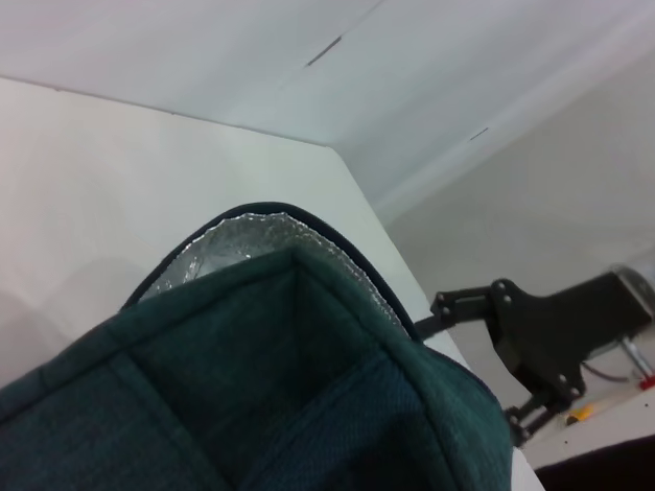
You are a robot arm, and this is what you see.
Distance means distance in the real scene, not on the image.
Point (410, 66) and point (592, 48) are 0.482 metres apart.
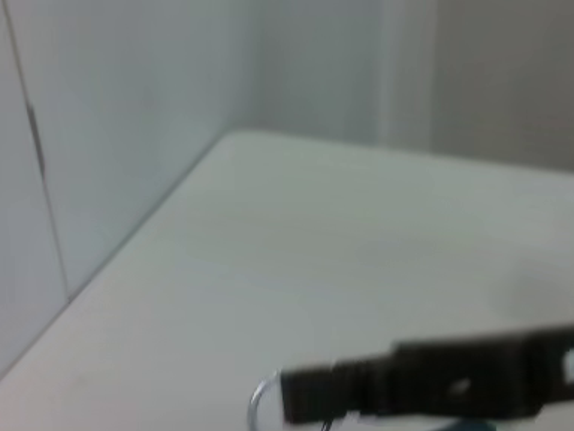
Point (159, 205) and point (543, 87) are 0.840 metres apart.
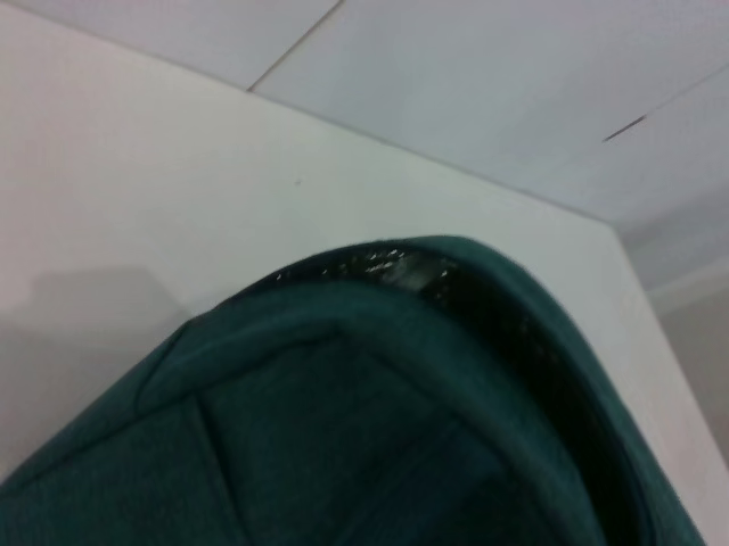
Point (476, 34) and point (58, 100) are 0.280 metres apart.
